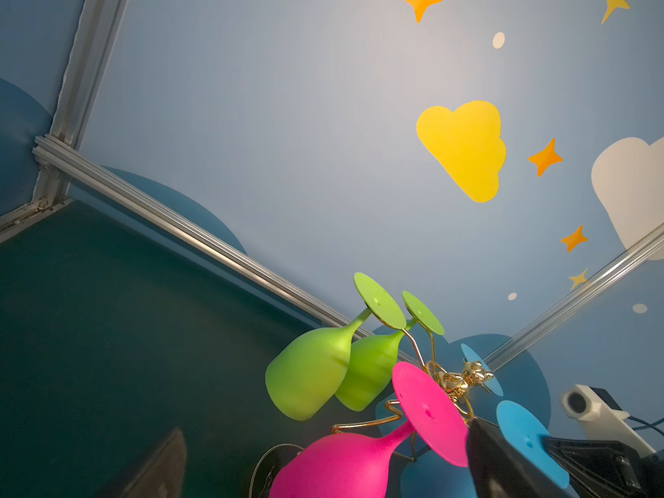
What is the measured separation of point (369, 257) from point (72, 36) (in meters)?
0.617

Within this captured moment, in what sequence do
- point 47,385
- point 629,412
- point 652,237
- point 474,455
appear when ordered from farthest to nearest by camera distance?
point 652,237, point 629,412, point 47,385, point 474,455

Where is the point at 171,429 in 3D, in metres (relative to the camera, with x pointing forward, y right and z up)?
(0.346, -0.214, -0.224)

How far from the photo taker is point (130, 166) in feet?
1.718

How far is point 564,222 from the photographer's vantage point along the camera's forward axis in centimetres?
71.8

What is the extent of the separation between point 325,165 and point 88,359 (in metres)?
0.475

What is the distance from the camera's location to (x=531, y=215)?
0.695 meters

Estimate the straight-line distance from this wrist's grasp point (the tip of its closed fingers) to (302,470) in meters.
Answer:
0.178

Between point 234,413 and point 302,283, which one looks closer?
point 234,413

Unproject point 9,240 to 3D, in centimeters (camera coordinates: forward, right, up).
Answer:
(38.6, -45.7, 1.2)

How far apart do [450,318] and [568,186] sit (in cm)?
40.7

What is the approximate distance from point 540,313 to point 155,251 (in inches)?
41.28

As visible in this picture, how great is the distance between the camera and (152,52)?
461 mm

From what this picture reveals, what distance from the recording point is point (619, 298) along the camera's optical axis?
30.24 inches

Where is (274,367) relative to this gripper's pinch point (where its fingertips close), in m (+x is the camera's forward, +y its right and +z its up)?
(0.243, -0.067, -0.077)

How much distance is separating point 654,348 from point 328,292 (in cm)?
78.5

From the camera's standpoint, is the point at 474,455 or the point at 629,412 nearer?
the point at 474,455

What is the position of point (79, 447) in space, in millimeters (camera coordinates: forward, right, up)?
(275, -273, -200)

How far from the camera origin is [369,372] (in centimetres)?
37.6

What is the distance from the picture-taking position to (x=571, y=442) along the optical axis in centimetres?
26.7

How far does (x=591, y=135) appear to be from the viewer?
62.3 cm

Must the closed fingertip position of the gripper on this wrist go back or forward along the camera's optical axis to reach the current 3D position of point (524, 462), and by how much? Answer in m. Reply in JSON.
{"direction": "back", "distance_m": 0.021}

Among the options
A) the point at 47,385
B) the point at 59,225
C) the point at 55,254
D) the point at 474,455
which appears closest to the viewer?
the point at 474,455

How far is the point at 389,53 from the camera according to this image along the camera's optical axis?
507 mm

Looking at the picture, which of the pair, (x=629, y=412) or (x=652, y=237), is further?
(x=652, y=237)

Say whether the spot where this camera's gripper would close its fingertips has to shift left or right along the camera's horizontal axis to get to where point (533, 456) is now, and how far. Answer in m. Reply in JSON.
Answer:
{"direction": "right", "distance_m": 0.183}

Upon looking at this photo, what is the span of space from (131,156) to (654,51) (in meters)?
0.966
